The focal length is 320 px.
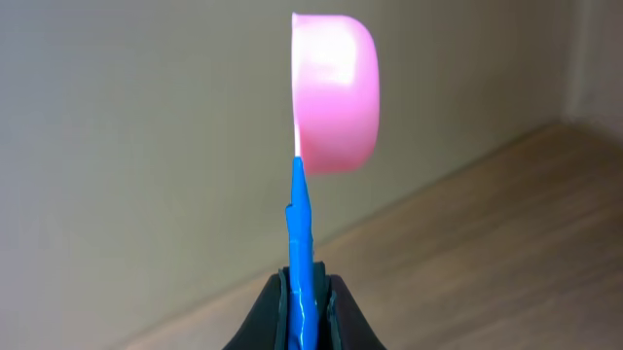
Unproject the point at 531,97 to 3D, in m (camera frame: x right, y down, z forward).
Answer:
(0.392, -0.135, 0.549)

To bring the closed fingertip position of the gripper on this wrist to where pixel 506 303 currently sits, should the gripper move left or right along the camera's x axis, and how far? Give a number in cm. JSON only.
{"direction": "right", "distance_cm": 25.8}

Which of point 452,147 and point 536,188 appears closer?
point 536,188

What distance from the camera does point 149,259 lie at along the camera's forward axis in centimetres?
53.1

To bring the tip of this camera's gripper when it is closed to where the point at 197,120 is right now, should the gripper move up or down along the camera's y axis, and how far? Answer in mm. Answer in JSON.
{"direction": "up", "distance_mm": 108}

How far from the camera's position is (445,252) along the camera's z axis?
489 mm

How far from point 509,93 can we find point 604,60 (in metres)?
0.128

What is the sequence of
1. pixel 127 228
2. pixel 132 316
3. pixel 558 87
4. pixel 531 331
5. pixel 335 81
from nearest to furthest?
pixel 335 81 < pixel 531 331 < pixel 127 228 < pixel 558 87 < pixel 132 316

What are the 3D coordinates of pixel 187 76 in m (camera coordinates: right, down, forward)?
(-0.151, -0.123, 0.393)

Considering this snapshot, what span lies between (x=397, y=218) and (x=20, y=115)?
56.3 centimetres

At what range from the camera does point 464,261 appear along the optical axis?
0.467 m

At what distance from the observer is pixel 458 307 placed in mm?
426

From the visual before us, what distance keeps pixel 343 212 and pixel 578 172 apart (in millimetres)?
379

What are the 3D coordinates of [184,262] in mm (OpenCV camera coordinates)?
(-218, 156, 554)

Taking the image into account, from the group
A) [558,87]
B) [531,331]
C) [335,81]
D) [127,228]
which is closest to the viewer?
[335,81]

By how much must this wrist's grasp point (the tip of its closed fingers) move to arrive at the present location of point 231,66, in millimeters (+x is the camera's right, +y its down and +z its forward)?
(-98, -172, 305)

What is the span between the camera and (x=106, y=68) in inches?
14.43

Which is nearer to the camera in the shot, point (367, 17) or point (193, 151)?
point (367, 17)

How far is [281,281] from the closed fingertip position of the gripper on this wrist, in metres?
0.013

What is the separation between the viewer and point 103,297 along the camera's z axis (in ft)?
1.805

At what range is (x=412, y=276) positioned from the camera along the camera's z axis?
48.5 centimetres

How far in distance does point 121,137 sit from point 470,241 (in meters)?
0.525

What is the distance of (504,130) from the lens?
574 millimetres

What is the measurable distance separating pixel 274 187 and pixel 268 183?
0.047ft

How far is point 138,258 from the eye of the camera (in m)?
0.524

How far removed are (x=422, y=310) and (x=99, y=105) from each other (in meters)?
0.505

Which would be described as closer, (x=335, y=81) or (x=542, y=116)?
(x=335, y=81)
